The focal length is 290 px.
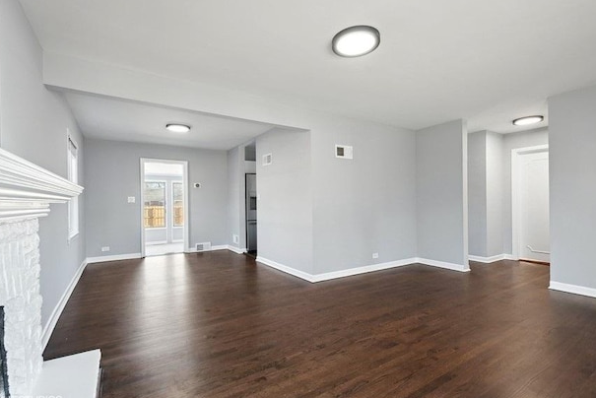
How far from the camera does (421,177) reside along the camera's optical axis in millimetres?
5529

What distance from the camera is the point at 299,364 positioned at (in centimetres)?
210

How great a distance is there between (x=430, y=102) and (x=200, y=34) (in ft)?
10.4

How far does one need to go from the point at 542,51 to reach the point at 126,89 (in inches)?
157

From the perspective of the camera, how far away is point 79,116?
431cm

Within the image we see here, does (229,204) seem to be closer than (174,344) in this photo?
No

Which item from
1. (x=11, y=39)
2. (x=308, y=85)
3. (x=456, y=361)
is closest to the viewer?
(x=11, y=39)

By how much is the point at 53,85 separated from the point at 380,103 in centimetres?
371

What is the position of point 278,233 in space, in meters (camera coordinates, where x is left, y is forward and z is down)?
(0.35, 5.11, 0.62)

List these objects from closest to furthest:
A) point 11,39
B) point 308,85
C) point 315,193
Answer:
1. point 11,39
2. point 308,85
3. point 315,193

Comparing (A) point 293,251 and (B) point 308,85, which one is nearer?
(B) point 308,85

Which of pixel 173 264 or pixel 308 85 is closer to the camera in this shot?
pixel 308 85

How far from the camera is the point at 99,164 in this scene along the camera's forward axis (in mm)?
5876

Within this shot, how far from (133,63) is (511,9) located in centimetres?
320

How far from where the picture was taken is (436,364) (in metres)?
2.10

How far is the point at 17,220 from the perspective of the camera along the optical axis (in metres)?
1.26

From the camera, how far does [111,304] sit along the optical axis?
3.35 meters

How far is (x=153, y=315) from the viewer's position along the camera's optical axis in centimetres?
303

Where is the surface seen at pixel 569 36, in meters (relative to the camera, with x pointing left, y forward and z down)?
(-2.29, 2.49, -1.36)

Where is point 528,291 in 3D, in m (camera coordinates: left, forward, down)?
(-3.01, 3.82, 1.20)

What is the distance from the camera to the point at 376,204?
5.06 metres

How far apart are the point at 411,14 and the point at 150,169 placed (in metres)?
8.28

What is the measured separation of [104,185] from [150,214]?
10.7 feet
